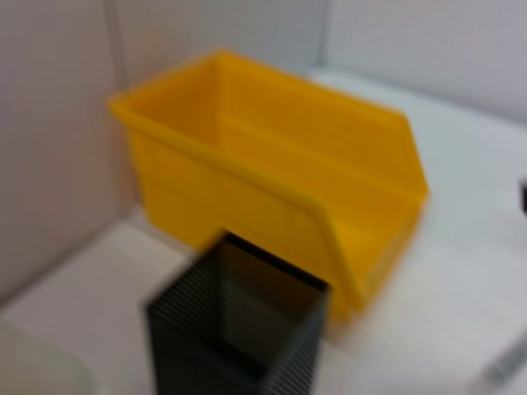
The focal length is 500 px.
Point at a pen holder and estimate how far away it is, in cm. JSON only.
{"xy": [239, 329], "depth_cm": 32.8}
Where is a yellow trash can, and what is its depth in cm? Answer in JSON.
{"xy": [272, 164], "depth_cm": 48.3}
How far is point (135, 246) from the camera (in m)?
0.433
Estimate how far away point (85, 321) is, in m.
0.371
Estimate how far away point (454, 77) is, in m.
0.666
